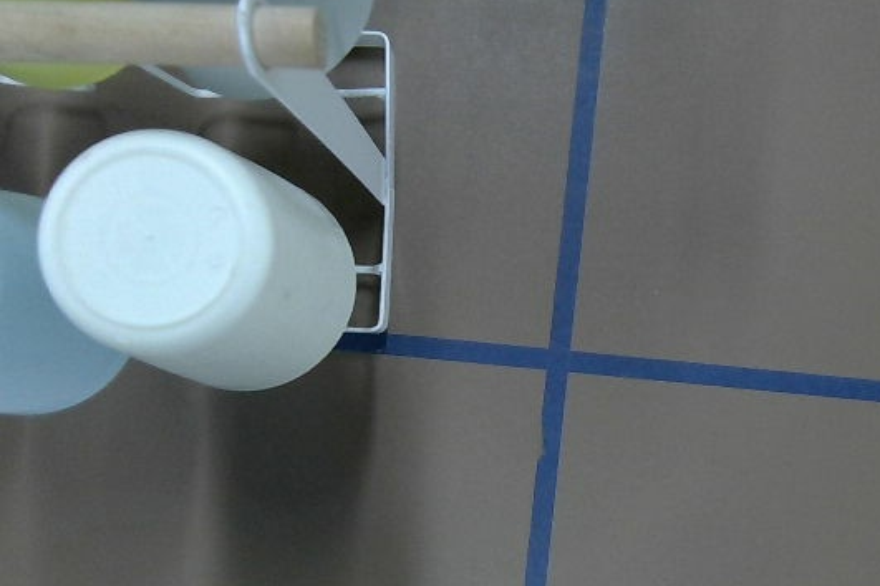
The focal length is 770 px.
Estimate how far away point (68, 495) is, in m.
0.345
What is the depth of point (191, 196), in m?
0.190
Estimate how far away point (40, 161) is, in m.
0.342
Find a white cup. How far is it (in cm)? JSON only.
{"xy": [186, 255], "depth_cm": 19.0}
